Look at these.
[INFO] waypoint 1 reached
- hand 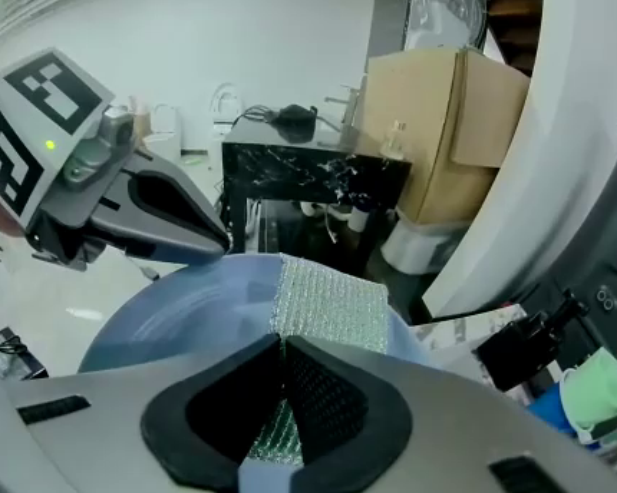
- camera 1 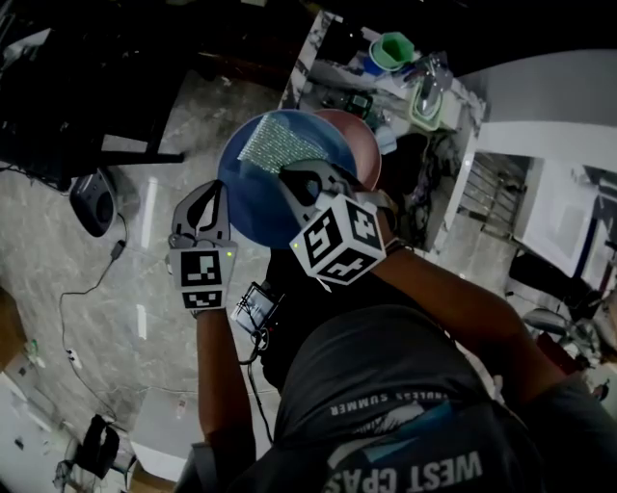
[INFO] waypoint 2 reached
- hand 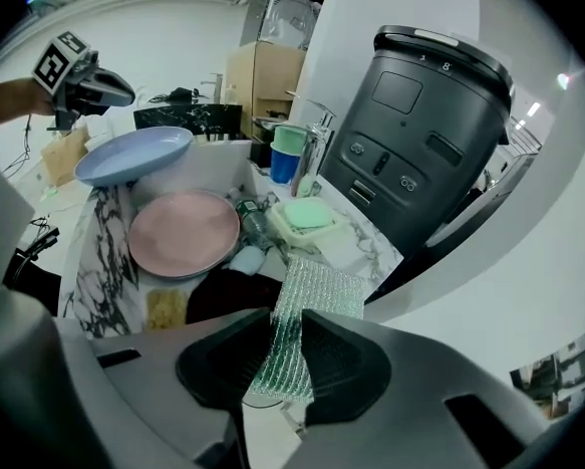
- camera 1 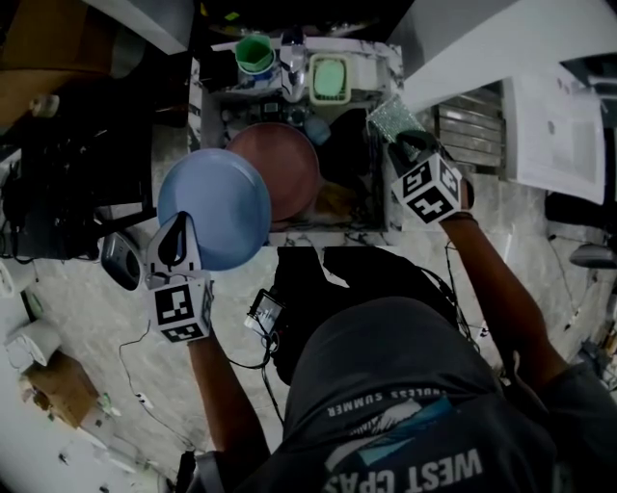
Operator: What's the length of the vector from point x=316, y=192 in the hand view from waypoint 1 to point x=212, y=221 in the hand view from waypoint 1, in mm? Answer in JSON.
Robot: {"answer_mm": 428}
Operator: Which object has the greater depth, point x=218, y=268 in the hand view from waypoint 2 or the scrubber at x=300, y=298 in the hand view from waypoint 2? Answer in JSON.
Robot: {"answer": "point x=218, y=268 in the hand view from waypoint 2"}
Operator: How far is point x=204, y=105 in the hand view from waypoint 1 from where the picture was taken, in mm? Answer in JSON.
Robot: {"answer_mm": 2094}
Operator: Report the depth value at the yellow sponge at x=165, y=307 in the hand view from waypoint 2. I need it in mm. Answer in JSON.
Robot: {"answer_mm": 190}
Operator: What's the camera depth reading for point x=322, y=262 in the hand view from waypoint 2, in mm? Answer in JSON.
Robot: {"answer_mm": 230}
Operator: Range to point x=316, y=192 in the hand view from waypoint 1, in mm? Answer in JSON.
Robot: {"answer_mm": 567}
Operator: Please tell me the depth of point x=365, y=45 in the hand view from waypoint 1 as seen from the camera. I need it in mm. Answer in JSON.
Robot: {"answer_mm": 1981}
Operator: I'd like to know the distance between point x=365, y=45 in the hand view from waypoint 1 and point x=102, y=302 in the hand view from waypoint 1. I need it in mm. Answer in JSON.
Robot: {"answer_mm": 3510}
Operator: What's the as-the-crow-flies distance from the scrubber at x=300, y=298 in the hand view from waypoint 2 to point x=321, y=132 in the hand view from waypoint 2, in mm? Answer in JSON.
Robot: {"answer_mm": 235}
